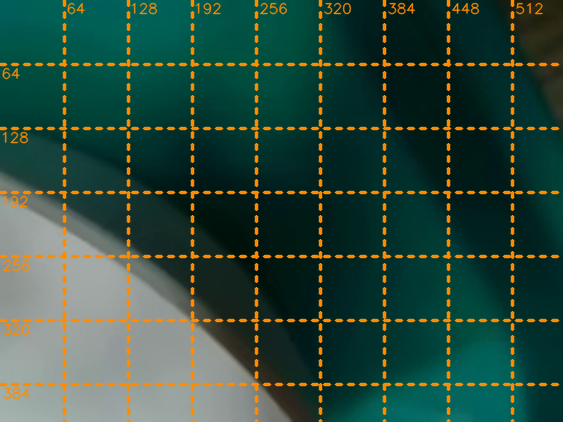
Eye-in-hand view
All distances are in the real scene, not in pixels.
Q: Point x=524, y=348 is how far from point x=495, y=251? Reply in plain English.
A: The straight-line distance between point x=495, y=251 and point x=524, y=348 is 0.013m.
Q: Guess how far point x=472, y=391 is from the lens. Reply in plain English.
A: Looking through the camera, point x=472, y=391 is about 0.118m away.
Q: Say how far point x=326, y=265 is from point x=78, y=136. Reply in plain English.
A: Measured in 3D, the distance from point x=326, y=265 to point x=78, y=136 is 0.034m.
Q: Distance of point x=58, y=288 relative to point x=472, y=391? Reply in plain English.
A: The real-world distance between point x=472, y=391 and point x=58, y=288 is approximately 0.053m.
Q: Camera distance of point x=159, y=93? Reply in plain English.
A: Point x=159, y=93 lies at roughly 0.109m from the camera.
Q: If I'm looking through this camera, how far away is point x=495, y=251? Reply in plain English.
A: The camera's distance to point x=495, y=251 comes out to 0.111m.
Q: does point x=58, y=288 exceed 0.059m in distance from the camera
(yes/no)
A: yes
